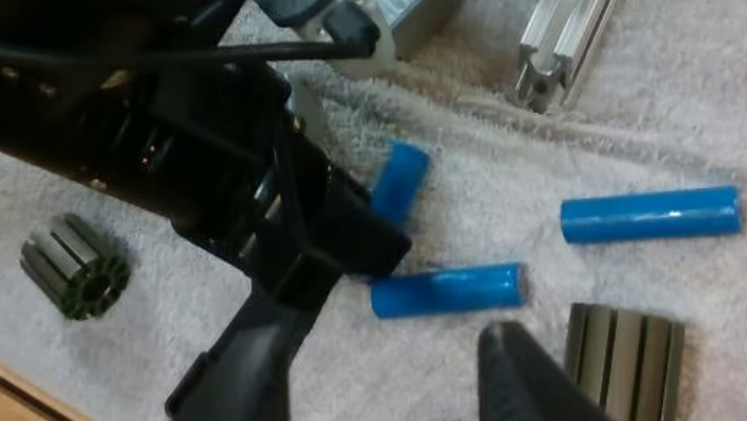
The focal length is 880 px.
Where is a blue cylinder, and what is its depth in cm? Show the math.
Position in the image: (697, 211)
Opposite edges: (649, 194), (652, 238)
Size in the image = √((652 - 649)² + (238 - 194)²) = 44 px
Actual size ≈ 1.6 cm
Distance = focal length × actual size / size in the image = 880 × 1.6 / 44 = 32.0 cm
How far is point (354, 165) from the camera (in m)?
0.420
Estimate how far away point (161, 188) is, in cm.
31.0
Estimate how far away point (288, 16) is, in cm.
27.3
